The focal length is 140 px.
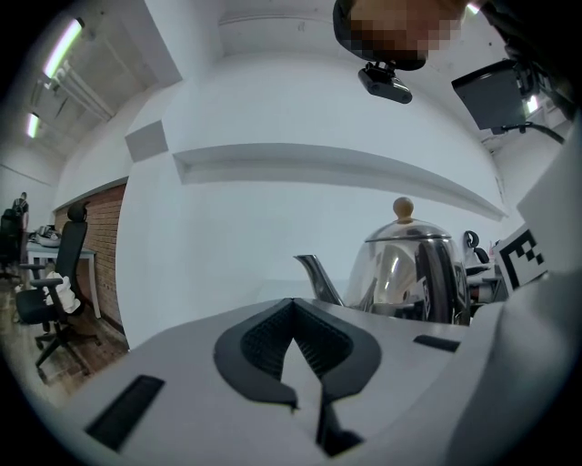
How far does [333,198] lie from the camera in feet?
2.677

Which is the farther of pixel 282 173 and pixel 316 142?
pixel 282 173

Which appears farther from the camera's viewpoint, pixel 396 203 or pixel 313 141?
pixel 313 141

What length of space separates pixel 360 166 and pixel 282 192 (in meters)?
0.572

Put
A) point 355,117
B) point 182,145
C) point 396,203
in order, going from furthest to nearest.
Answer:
point 355,117
point 182,145
point 396,203

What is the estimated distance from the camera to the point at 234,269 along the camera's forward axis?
750mm

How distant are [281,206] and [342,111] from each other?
2.590ft

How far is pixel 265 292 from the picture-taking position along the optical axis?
1.969 ft

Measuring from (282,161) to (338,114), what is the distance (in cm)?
51.1

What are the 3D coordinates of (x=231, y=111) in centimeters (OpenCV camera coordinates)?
(-39.6, -79.2, 68.2)

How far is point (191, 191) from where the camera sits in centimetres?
77.3

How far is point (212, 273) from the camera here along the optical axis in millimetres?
741

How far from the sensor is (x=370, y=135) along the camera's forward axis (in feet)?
2.350

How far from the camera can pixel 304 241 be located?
2.575 ft

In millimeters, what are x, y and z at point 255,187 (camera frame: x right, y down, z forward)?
(-225, -276, 797)

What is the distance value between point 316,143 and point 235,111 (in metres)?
0.585

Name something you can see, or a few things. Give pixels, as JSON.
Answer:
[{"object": "kettle", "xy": [408, 273]}]

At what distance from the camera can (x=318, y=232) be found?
2.603ft
